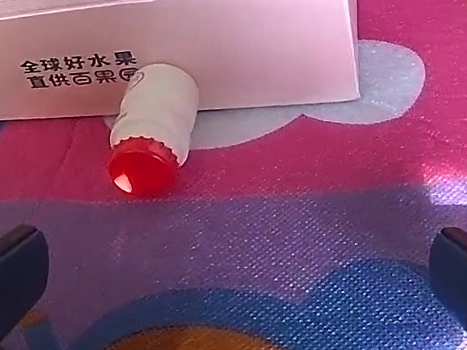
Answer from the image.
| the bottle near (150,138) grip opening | 1.0 inches. |
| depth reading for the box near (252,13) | 8.1 inches. |
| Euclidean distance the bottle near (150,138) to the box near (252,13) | 2.1 inches. |
